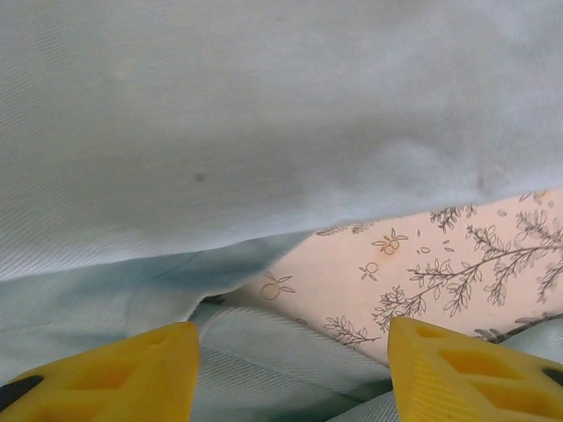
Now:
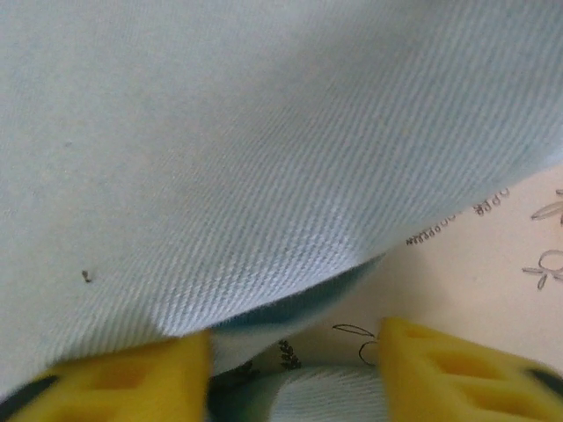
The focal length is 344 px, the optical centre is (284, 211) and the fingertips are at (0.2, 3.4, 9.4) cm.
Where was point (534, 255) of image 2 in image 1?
[365, 261]
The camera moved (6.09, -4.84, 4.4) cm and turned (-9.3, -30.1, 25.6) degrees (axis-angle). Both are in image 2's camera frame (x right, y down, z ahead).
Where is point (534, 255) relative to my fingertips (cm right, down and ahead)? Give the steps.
Match in image 1: (365, 261)
Lens distortion: small
Corrected for the turn = (365, 261) rotated by (9.3, 30.1, -25.6) degrees = (608, 109)
Disparity in y = 109 − 255 = -146 px
Pixels from centre = 109 − 211 = -102 px
Depth = (focal length × move down − pixels from centre × move ahead) / disparity = (344 × (-4.84) − (-102) × 4.4) / (-146) = (-1664.96 − (-448.8)) / (-146) = -1216.16 / (-146) = 8.3 cm
Right of the camera = (x − centre x) × depth / focal length = (534 − 284) × 8.3 / 344 = 6.0 cm
Down from the camera = (y − centre y) × depth / focal length = (255 − 211) × 8.3 / 344 = 1.1 cm
Offset = (right, down, depth) − fingertips = (6.0, 1.1, 8.3) − (0.2, 3.4, 9.4) = (5.8, -2.3, -1.1) cm
Between the fingers? no
